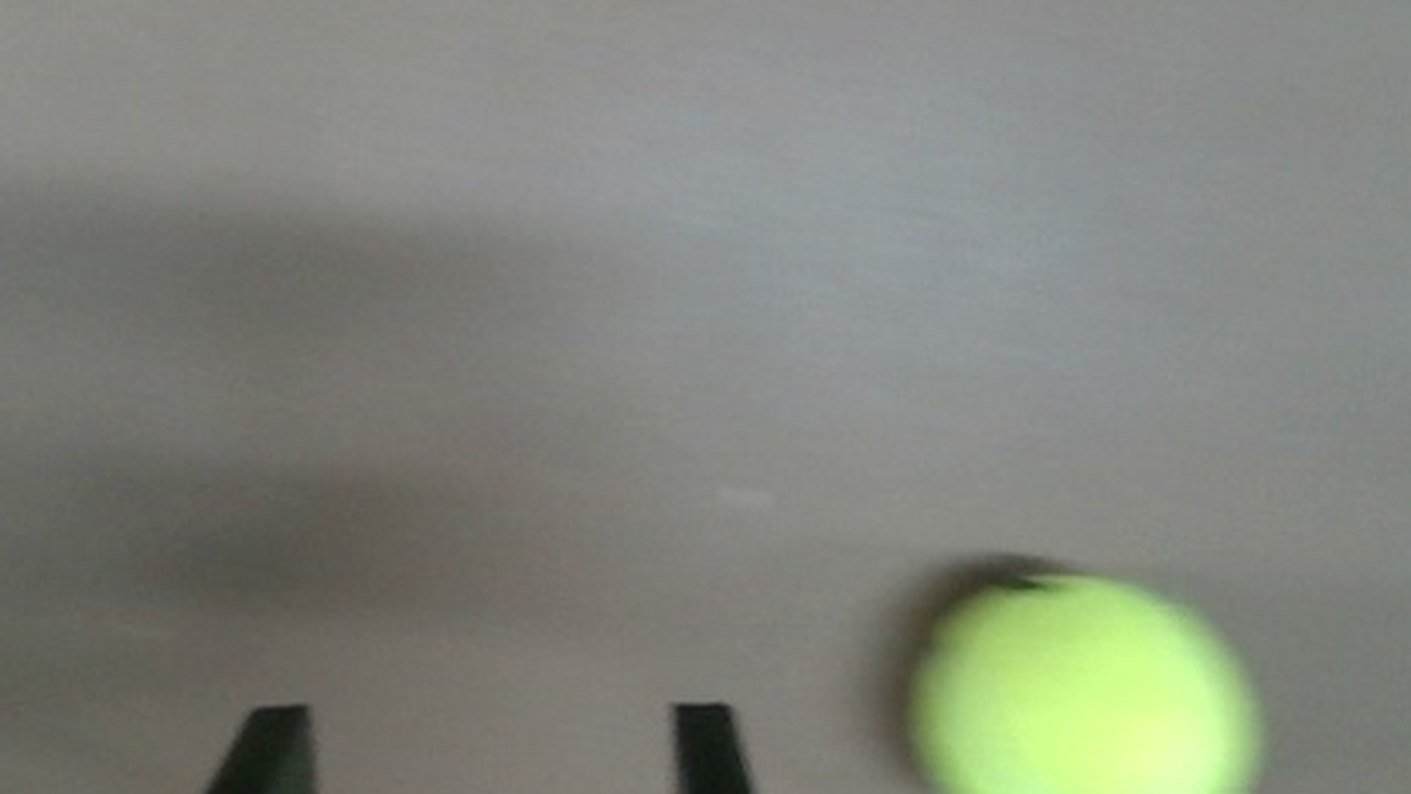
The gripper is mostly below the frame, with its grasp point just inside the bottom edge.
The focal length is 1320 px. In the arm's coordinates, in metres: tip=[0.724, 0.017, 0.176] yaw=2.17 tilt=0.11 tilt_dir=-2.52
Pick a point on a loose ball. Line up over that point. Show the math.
Loose ball: pixel (1082, 720)
Spot straight below the gripper: (529, 522)
Offset right in the image ~ 0.120 m
Offset up in the image ~ -0.035 m
Image right, in the arm's axes = (cos(yaw), sin(yaw)) = (cos(2.17), sin(2.17)) = (-0.564, 0.826)
Image up, in the arm's axes = (-sin(yaw), cos(yaw)) = (-0.826, -0.564)
Move = offset right * image right + offset up * image up = 0.120 * (-0.564, 0.826) + (-0.035) * (-0.826, -0.564) = (-0.039, 0.119) m
Target = tip + move = (0.724, 0.017) + (-0.039, 0.119) = (0.685, 0.136) m
Distance to move = sqrt((-0.039)**2 + 0.119**2) = 0.125 m
Lined up before moving (within 0.02 m)? 0.125 >= 0.02, so no
